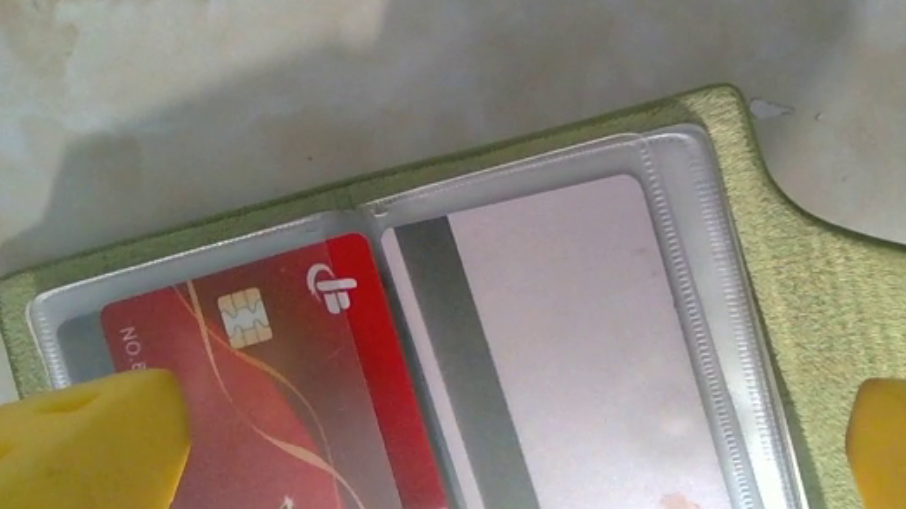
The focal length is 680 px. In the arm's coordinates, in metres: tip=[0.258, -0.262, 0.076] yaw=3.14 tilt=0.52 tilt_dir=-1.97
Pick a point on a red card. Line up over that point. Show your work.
Red card: pixel (309, 475)
Spot straight below the gripper: (472, 339)
Error right in the image: about -0.032 m
Error up in the image: about -0.027 m
Image right, in the arm's axes = (cos(yaw), sin(yaw)) = (cos(3.14), sin(3.14)) = (-1.000, 0.002)
Image up, in the arm's axes = (-sin(yaw), cos(yaw)) = (-0.002, -1.000)
Move = error right * image right + error up * image up = -0.032 * (-1.000, 0.002) + (-0.027) * (-0.002, -1.000) = (0.032, 0.027) m
Target = tip + move = (0.258, -0.262) + (0.032, 0.027) = (0.290, -0.235) m
Length of the move = sqrt(0.032^2 + 0.027^2) = 0.042 m
Already lined up (within 0.02 m)? 0.042 >= 0.02, so no
